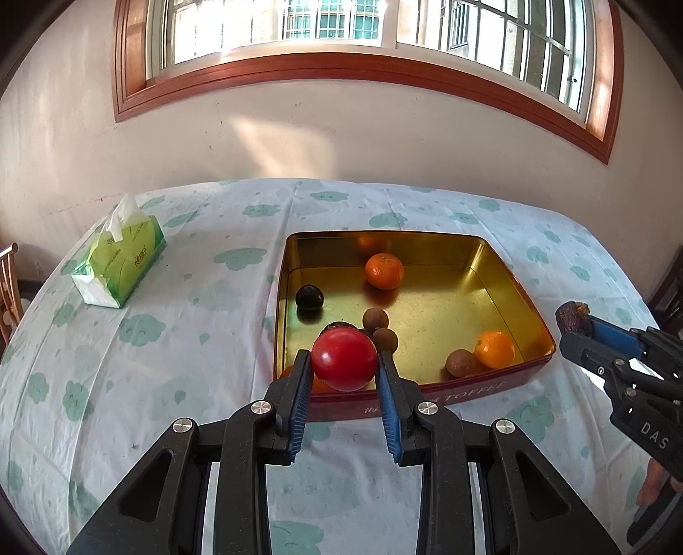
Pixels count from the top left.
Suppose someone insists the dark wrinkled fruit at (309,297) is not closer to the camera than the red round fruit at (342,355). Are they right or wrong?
Right.

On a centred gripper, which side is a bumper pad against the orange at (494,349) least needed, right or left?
Left.

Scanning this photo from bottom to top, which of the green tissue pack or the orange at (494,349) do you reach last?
The green tissue pack.

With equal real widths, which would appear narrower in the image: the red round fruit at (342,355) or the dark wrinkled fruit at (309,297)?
The dark wrinkled fruit.

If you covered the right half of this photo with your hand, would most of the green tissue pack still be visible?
Yes.

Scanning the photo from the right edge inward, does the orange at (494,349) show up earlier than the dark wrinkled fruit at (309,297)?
Yes.

